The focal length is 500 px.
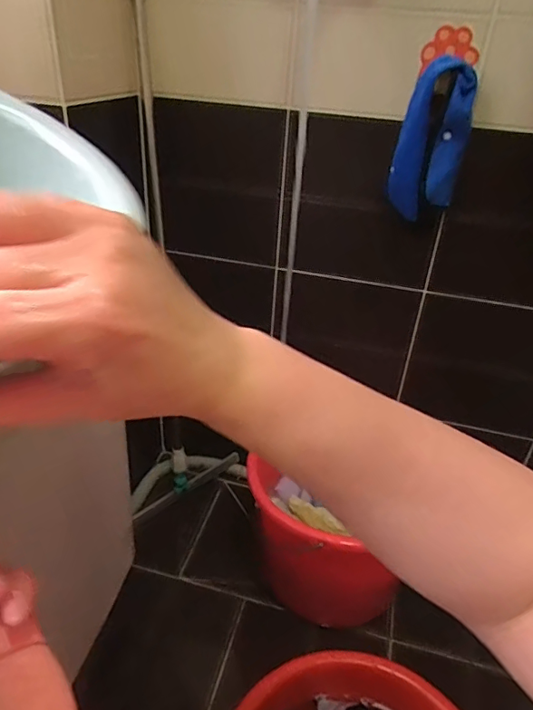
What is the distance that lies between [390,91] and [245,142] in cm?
28.4

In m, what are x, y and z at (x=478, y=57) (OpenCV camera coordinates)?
(0.329, -0.463, 0.784)

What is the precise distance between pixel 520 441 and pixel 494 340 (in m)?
0.26

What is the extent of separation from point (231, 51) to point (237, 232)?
12.96 inches

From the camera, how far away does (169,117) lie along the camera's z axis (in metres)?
1.02

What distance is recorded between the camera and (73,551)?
80.9 cm

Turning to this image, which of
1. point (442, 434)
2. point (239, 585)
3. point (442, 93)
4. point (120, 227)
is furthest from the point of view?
point (239, 585)

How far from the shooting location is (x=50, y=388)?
0.19m

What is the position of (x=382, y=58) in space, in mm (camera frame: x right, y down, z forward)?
(186, -477, 811)

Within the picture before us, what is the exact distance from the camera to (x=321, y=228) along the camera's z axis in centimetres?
105.4

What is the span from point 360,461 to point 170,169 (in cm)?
97.2

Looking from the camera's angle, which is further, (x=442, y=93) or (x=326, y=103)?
(x=326, y=103)

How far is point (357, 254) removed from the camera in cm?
103.6

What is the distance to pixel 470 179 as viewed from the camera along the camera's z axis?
1.07 meters

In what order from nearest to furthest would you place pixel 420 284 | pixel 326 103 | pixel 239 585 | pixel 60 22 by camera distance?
pixel 60 22
pixel 326 103
pixel 420 284
pixel 239 585

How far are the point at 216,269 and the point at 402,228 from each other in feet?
1.36

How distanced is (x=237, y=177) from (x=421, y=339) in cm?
54.3

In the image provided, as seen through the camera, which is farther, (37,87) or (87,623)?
(87,623)

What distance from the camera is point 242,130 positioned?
3.165 ft

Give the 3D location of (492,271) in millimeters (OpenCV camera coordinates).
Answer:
(531, -197, 1184)

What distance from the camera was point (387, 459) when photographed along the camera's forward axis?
24.1 centimetres

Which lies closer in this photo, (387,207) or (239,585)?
(387,207)

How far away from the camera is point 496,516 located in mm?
251
